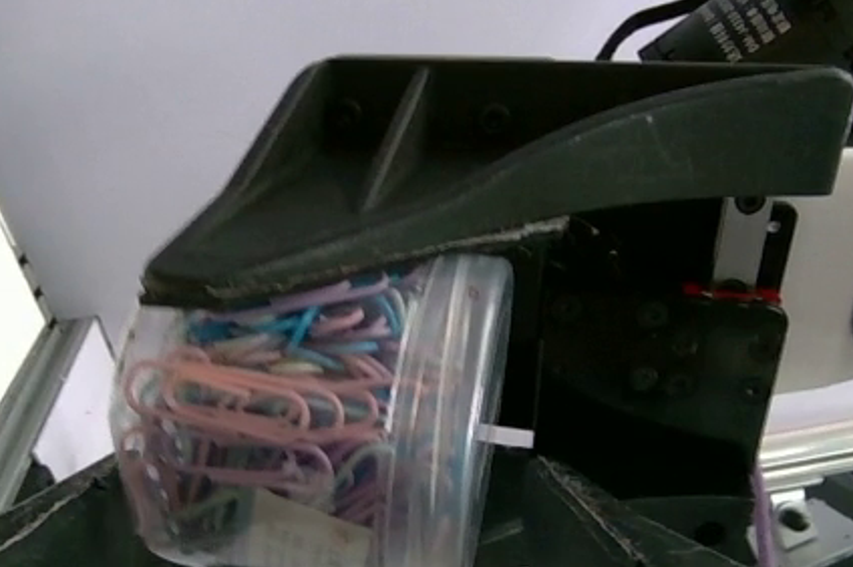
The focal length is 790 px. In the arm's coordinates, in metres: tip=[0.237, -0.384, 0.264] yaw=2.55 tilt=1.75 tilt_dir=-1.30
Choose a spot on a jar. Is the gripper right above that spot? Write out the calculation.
Jar: at (316, 435)
Spot straight below the gripper: (332, 470)
Gap right in the picture ~ -0.009 m
Gap up in the picture ~ -0.044 m (measured parallel to the ground, though from here the point appears above the landing spot)
Picture right, in the arm's axes = (cos(yaw), sin(yaw)) = (cos(2.55), sin(2.55)) = (-0.830, 0.558)
Picture up, in the arm's axes = (-sin(yaw), cos(yaw)) = (-0.558, -0.830)
Move = gap right * picture right + gap up * picture up = -0.009 * (-0.830, 0.558) + (-0.044) * (-0.558, -0.830) = (0.032, 0.031) m
Goal = tip + move = (0.237, -0.384) + (0.032, 0.031) = (0.269, -0.353) m
Length of the move = sqrt(0.032**2 + 0.031**2) = 0.045 m
Lined up (within 0.02 m)? 0.045 >= 0.02, so no
